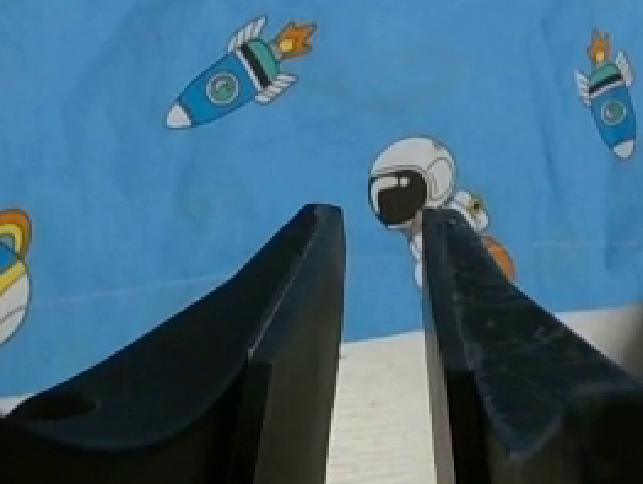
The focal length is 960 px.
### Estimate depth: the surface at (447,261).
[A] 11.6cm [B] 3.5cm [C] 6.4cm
[A] 11.6cm

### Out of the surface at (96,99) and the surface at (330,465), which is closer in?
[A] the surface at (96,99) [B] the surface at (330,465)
[A] the surface at (96,99)

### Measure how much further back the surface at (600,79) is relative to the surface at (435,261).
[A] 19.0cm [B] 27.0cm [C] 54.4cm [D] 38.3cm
[B] 27.0cm

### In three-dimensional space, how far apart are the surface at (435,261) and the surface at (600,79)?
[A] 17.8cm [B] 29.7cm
[B] 29.7cm

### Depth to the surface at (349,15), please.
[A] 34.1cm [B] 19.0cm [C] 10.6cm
[A] 34.1cm

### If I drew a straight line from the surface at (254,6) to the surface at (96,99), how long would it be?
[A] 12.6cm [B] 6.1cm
[B] 6.1cm

